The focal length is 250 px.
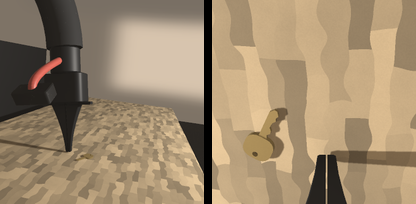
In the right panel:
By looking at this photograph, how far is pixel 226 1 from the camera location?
0.13 metres

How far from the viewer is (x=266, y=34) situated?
13.0 cm

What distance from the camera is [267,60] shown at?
0.14 metres

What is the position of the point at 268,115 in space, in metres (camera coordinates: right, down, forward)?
(-0.027, 0.008, 0.151)

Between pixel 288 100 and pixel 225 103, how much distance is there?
0.136 ft

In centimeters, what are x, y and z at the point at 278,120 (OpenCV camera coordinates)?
(-2.2, 1.2, 15.4)

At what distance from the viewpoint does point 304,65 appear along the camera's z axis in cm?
13.3

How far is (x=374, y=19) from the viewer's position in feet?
0.38

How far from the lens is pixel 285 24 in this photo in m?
0.12

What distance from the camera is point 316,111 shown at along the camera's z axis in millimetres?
145

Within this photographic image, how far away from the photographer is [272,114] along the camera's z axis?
150mm

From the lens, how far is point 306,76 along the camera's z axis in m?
0.14

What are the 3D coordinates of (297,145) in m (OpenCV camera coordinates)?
(-0.010, 0.028, 0.160)
